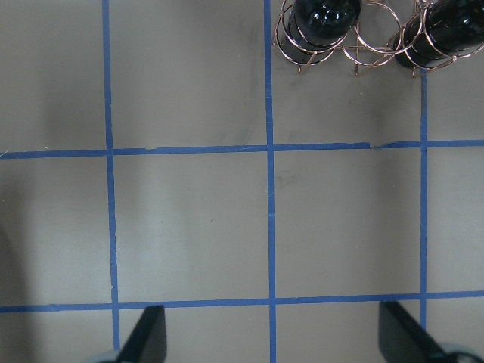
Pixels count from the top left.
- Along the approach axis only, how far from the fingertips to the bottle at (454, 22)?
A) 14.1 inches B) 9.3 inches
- B
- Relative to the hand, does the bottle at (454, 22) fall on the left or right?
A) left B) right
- B
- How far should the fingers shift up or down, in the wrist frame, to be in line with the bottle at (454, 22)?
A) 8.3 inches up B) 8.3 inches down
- A
